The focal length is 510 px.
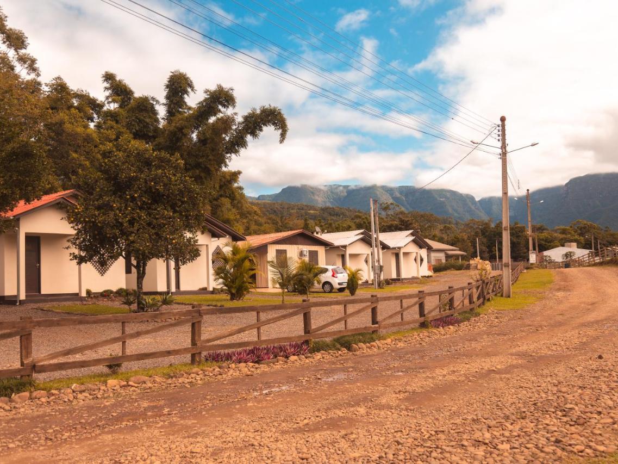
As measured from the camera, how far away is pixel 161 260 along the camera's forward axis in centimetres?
2290

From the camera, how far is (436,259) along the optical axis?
2723 inches

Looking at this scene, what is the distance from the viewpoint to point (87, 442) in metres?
5.25

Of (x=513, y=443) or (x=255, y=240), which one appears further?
(x=255, y=240)

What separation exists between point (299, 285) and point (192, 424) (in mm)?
14200

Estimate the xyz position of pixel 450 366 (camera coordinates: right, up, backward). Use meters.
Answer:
(2.48, -2.36, -8.82)

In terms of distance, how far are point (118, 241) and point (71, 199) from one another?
6263mm

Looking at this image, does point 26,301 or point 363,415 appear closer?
point 363,415

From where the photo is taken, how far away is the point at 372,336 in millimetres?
11910

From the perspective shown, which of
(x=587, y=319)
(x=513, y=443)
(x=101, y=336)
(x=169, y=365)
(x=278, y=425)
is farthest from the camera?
(x=587, y=319)

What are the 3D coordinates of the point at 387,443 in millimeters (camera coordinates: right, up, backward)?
(768, -2072, -4951)

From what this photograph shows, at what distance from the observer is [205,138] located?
2725 cm

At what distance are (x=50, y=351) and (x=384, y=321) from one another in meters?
7.51

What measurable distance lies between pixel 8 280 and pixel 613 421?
19.0 m

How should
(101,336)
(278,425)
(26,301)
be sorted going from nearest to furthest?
(278,425) → (101,336) → (26,301)

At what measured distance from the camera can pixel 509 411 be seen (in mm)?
5911

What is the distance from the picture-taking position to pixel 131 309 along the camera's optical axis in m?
16.5

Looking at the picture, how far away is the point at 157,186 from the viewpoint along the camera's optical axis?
47.5 ft

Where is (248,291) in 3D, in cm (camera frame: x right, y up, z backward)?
(-250, -248, -2104)

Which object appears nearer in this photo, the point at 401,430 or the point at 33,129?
the point at 401,430

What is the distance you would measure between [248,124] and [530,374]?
71.7 ft

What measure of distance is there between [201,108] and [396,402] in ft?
76.7

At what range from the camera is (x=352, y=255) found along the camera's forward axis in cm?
3741
